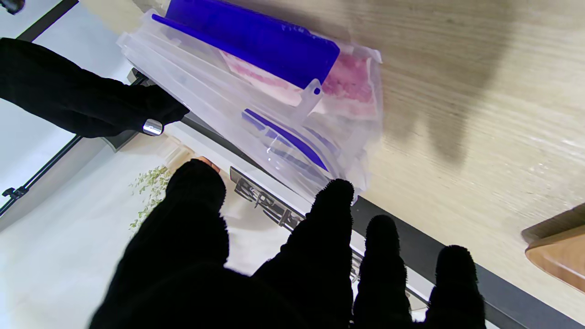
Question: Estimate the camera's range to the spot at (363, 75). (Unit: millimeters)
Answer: 154

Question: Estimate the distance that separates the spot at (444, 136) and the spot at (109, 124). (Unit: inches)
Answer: 11.3

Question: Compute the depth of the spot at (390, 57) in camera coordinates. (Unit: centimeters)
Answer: 13.5

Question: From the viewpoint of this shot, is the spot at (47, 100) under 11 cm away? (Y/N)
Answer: N.

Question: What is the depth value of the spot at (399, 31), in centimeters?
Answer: 11.7

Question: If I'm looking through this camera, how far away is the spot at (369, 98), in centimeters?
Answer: 16.5

